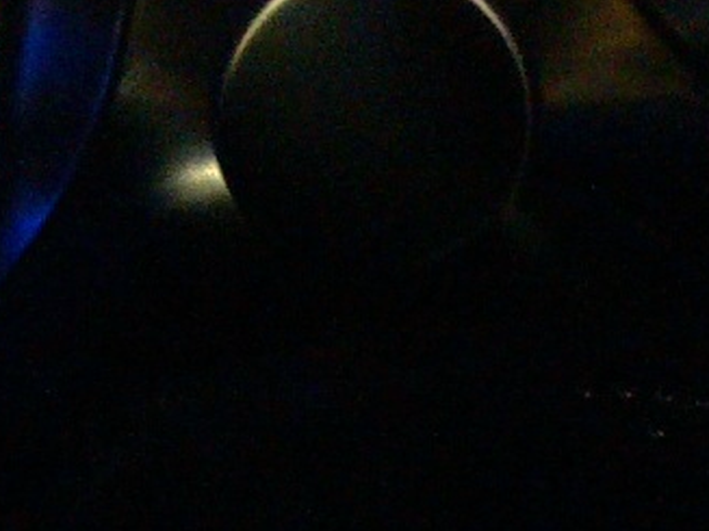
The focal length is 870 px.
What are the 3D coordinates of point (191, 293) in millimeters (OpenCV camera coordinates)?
(-61, 11, 321)

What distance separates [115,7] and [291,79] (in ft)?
0.200

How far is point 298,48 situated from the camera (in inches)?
11.84

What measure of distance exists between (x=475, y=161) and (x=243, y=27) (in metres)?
0.093

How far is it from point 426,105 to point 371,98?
19 mm

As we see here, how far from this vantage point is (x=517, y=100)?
1.040 ft

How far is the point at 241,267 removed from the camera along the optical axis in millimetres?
322

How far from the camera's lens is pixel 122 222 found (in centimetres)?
31.3

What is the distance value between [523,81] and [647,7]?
0.051 metres

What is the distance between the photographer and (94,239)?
31.5 centimetres

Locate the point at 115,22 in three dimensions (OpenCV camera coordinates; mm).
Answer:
(-78, -79, 291)

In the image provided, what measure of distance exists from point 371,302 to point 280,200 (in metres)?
0.052

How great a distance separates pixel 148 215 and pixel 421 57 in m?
0.110

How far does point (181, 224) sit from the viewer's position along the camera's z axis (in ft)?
1.034

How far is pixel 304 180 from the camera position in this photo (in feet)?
1.026

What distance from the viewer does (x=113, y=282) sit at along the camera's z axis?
1.044ft

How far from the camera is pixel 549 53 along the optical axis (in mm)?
317

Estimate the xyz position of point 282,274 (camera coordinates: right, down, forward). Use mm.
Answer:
(-27, 4, 324)
